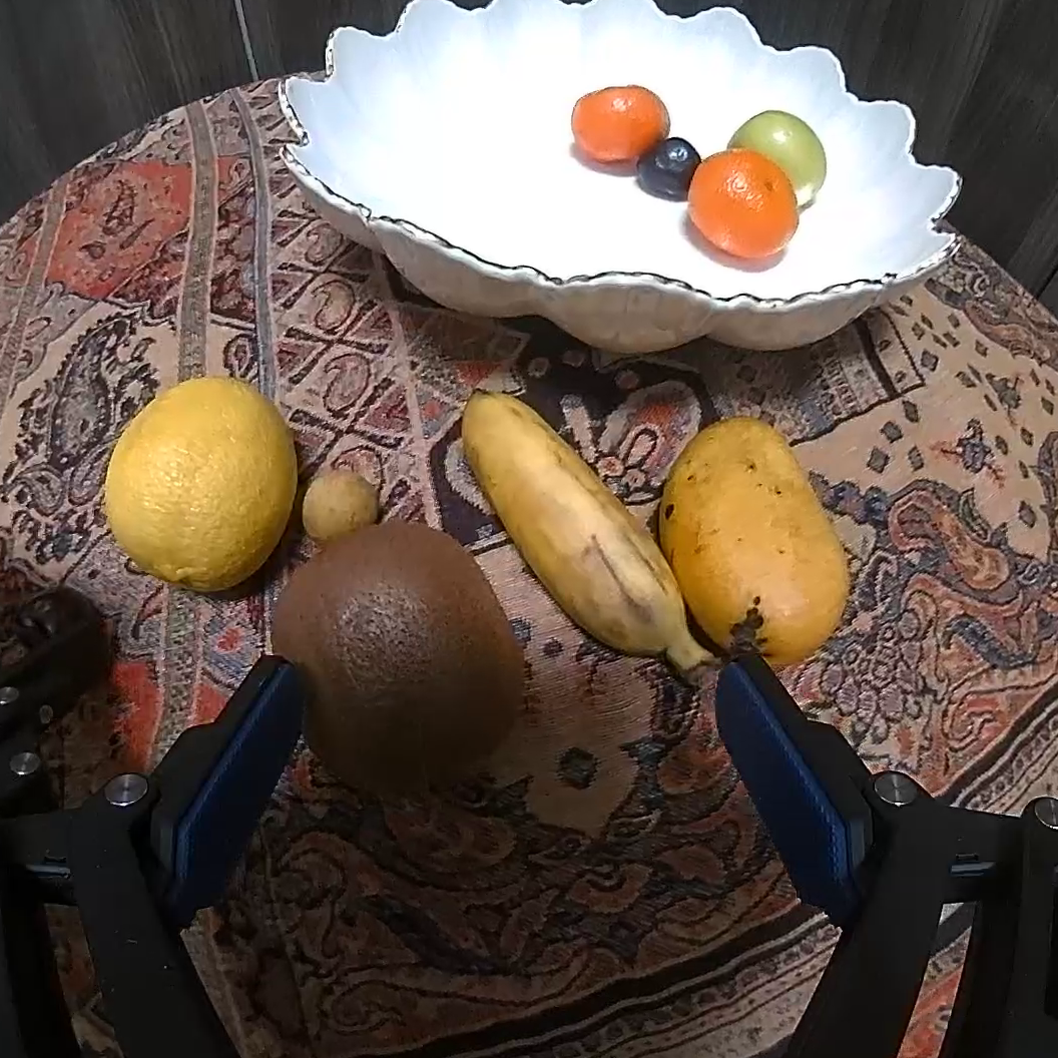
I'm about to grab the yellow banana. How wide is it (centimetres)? 2.9
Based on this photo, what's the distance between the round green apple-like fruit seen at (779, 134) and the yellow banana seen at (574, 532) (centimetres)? 20.9
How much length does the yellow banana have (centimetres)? 9.9
